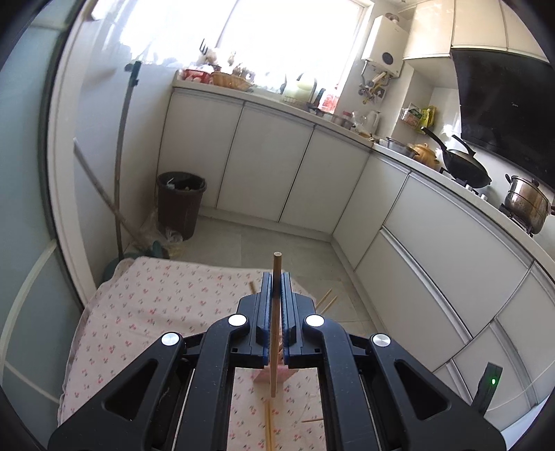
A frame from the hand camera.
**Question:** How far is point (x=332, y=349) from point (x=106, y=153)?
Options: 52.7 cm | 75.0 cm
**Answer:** 75.0 cm

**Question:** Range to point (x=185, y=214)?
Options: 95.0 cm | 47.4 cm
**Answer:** 95.0 cm

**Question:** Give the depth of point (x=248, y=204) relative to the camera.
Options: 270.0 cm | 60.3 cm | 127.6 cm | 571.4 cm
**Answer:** 127.6 cm

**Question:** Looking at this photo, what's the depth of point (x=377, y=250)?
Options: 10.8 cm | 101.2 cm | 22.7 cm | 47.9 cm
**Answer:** 101.2 cm

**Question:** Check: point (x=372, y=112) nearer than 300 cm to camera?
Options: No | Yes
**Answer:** Yes

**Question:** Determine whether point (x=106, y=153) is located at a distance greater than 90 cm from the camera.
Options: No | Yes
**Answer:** No

